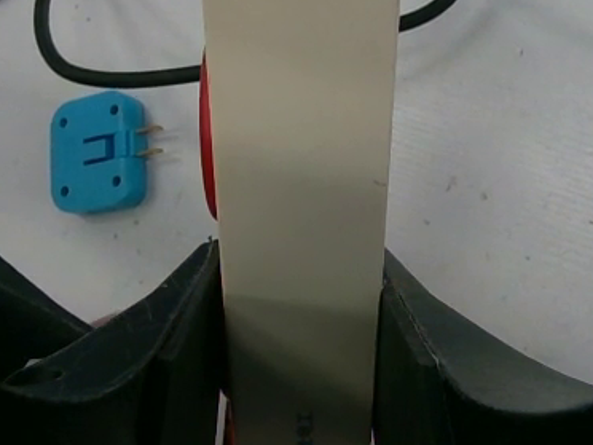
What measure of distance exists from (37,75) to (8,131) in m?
0.040

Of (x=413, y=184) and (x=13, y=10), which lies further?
(x=13, y=10)

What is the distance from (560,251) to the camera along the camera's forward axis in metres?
0.258

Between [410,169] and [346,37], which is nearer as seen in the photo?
[346,37]

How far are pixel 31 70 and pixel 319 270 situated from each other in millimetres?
345

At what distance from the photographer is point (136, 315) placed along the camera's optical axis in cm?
10.1

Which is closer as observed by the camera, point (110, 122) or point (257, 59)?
point (257, 59)

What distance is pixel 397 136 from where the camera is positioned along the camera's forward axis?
29.0 centimetres

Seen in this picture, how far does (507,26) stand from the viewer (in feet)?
0.901

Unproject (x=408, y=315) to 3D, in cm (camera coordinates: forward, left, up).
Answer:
(10.0, -1.8, -1.5)

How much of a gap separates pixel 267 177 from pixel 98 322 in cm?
27.7

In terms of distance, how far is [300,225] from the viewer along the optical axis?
102 mm

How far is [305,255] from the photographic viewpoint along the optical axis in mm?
104

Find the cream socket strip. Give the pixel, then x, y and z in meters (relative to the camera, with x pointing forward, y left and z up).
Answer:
(297,31), at (0.086, 0.000, 0.027)

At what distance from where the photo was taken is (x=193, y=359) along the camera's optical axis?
0.100m

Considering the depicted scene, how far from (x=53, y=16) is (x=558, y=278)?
0.327 meters

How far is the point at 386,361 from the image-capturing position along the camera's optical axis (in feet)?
0.355

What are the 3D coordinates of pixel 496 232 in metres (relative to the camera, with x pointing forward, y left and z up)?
(0.269, -0.086, -0.004)
